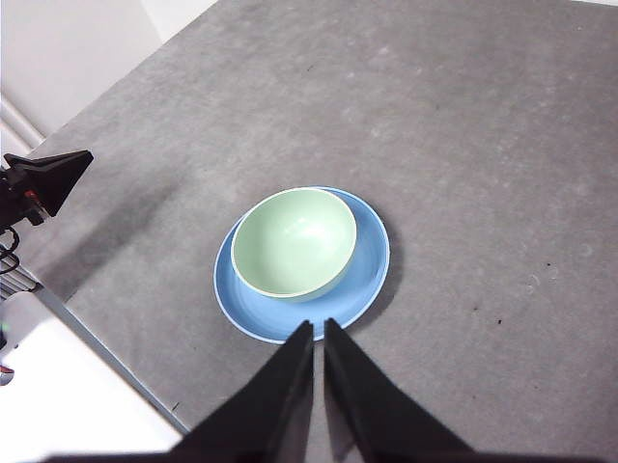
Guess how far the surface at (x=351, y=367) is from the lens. Approximately 9.2 cm
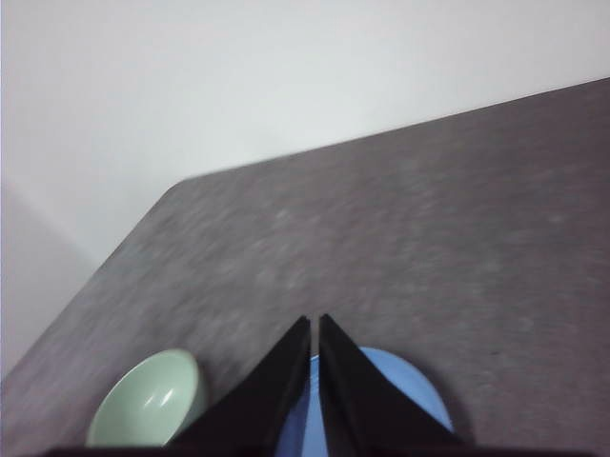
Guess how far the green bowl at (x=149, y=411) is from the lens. Approximately 50.8 cm
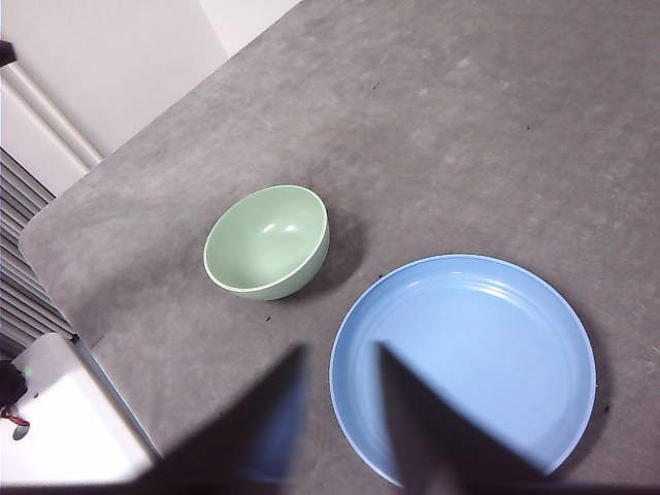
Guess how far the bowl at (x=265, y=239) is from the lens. Approximately 52.8 cm
